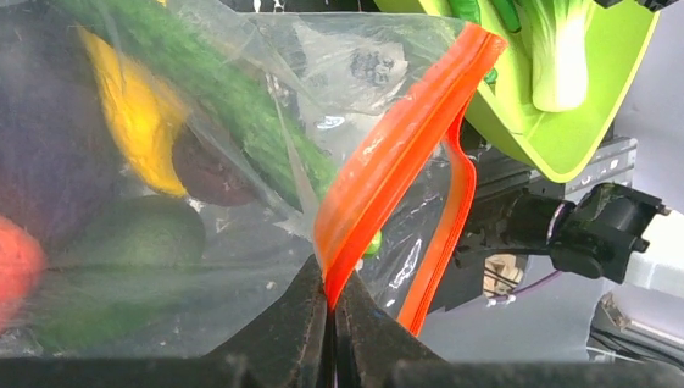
Q: what depth is point column 529, row 305 at
(Unit: centimetres)
A: 67.7 centimetres
Q: Point column 593, row 26 — depth (centimetres)?
A: 58.8 centimetres
Q: How far is point column 602, row 59 from me, looking through this camera (centimetres)?
A: 56.9 centimetres
Q: how much behind point column 379, row 199 is point column 71, row 134
(Unit: centimetres)
A: 14.4 centimetres
Q: Of point column 42, row 317 and point column 504, row 360, which is a longer way from the camera?
A: Point column 504, row 360
